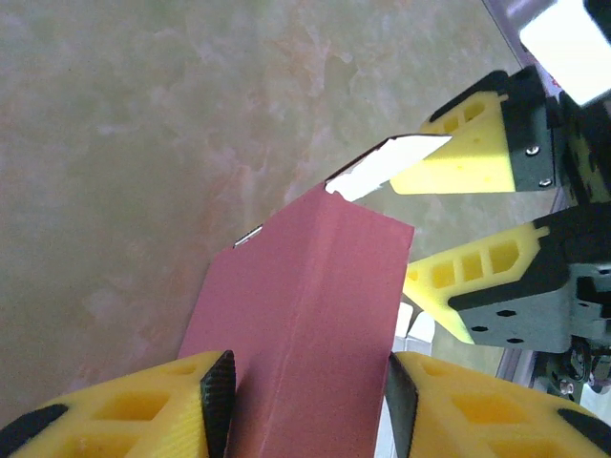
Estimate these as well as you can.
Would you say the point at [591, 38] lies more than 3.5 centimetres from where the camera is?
yes
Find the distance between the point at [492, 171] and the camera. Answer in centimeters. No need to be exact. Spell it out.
eighteen centimetres
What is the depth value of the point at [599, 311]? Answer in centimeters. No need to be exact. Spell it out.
twelve centimetres
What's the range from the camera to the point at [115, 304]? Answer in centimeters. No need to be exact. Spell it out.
eighteen centimetres
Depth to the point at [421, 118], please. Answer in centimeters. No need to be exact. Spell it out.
thirty-four centimetres
